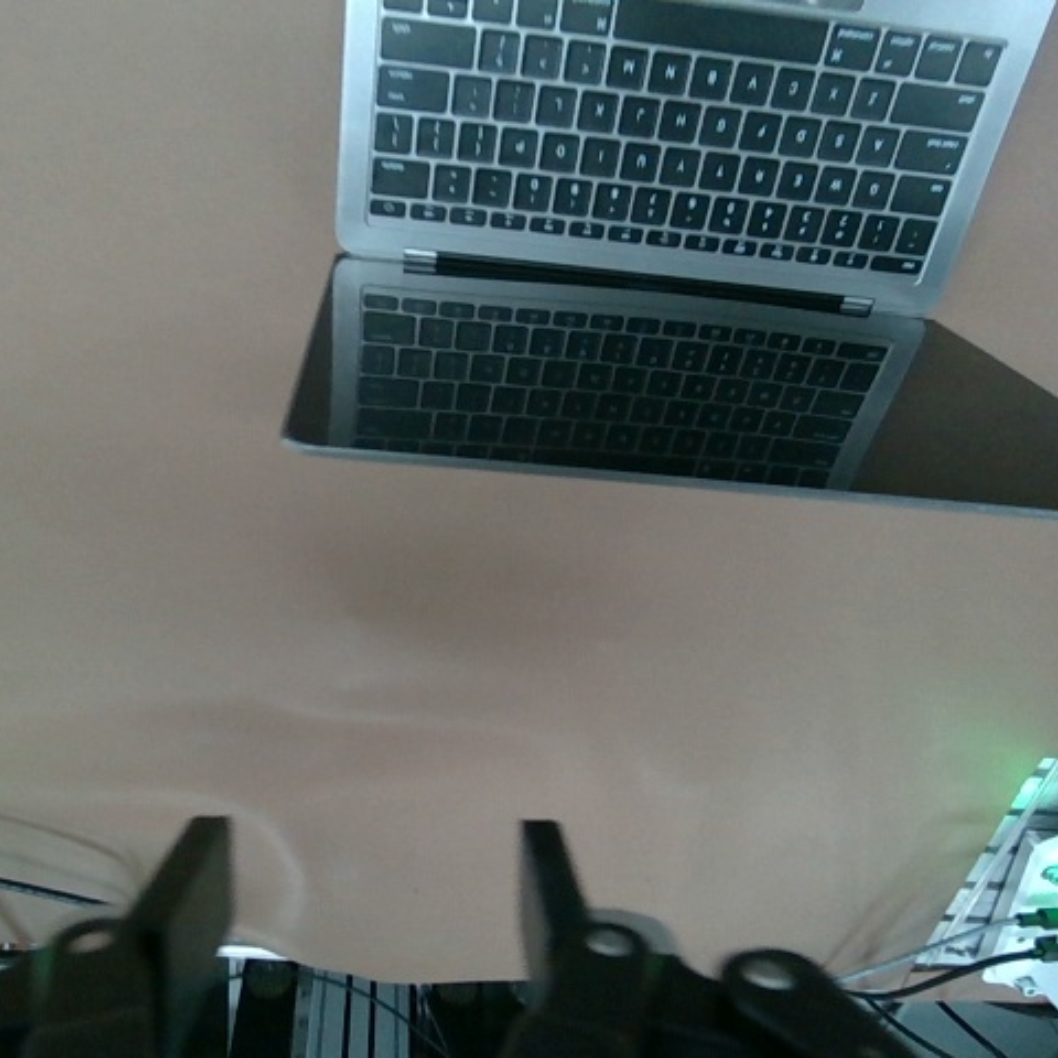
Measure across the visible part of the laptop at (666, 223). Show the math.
Actual size ~ 30.2 cm
Endpoints: (339, 198), (958, 247)
Size in the image = sqrt((958 - 339)**2 + (247 - 198)**2) = 621 px
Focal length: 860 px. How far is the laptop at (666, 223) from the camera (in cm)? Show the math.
Distance = focal length * actual size / size in the image = 860 * 30.2 / 621 = 41.8 cm
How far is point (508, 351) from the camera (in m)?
0.320
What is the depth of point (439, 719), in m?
0.552
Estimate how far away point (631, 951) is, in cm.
11.2
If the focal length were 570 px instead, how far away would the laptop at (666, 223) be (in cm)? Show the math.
Distance = focal length * actual size / size in the image = 570 * 30.2 / 621 = 27.7 cm
